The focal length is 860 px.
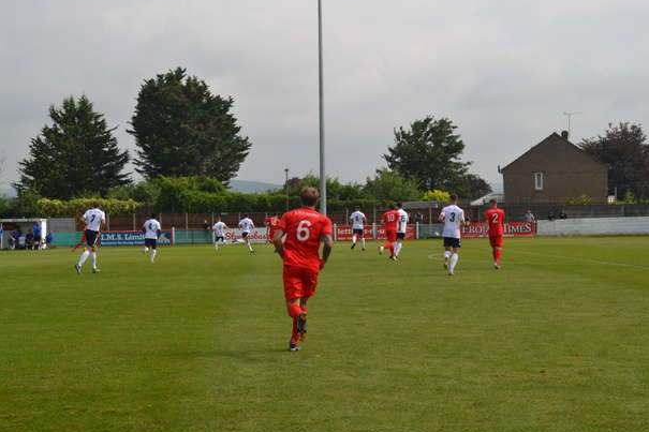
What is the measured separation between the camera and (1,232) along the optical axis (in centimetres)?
5373

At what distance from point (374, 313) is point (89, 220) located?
13.1m

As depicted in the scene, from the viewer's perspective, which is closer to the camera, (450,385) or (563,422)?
(563,422)

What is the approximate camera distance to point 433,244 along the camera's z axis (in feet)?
153

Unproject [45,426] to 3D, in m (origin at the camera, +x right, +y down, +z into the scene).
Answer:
(-2.03, 1.53, 6.32)

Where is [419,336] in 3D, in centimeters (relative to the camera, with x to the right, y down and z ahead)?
(118, 148, 1066)

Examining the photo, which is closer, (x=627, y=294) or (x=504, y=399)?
(x=504, y=399)

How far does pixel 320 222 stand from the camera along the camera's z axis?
1030cm

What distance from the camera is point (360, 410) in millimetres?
6690

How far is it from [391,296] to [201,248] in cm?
3522

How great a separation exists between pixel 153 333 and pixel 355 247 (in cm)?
3192

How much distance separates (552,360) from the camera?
8.74m

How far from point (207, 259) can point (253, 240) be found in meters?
25.9

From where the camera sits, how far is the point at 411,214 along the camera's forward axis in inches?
2628

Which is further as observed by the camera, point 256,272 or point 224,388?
point 256,272

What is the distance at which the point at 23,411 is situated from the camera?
680 centimetres

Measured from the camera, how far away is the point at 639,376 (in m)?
7.85

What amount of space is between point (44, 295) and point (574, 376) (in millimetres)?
12093

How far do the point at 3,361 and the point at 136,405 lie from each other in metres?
2.88

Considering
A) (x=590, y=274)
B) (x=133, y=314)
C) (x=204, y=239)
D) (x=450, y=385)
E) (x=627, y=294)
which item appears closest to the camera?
(x=450, y=385)

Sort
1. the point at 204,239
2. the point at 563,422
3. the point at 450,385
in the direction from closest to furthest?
the point at 563,422
the point at 450,385
the point at 204,239

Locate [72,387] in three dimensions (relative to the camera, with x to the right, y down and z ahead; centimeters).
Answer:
(-224, 152, 771)

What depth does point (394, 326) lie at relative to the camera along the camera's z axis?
1162 cm
